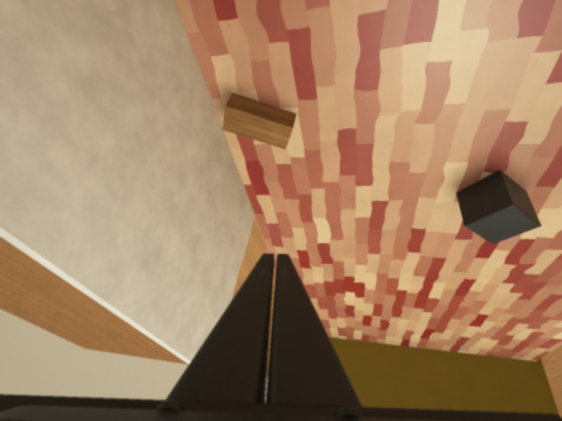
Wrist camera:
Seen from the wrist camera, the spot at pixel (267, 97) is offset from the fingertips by 2 cm left.
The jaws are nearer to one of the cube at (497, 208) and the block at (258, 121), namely the block.
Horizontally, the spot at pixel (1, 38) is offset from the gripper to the left.
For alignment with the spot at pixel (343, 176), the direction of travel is right.
